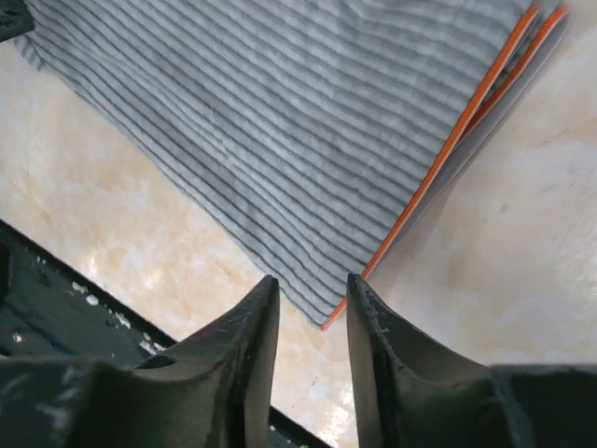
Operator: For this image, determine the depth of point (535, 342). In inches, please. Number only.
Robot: 6.3
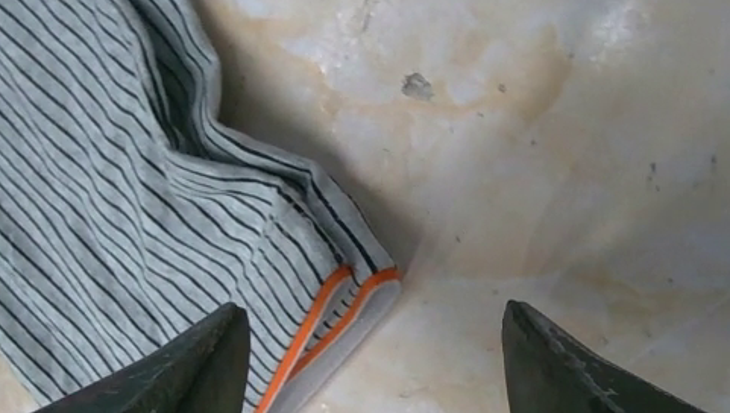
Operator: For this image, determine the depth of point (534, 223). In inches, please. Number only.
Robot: 5.8
